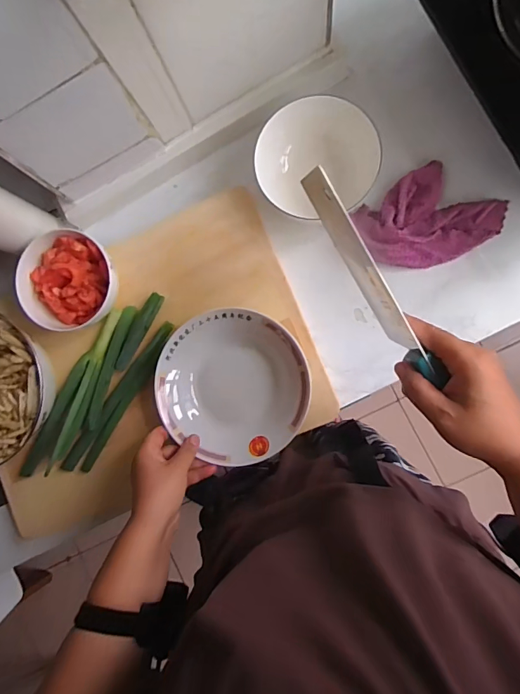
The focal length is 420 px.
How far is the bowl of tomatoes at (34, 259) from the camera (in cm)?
56.0
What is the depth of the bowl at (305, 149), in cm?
55.1
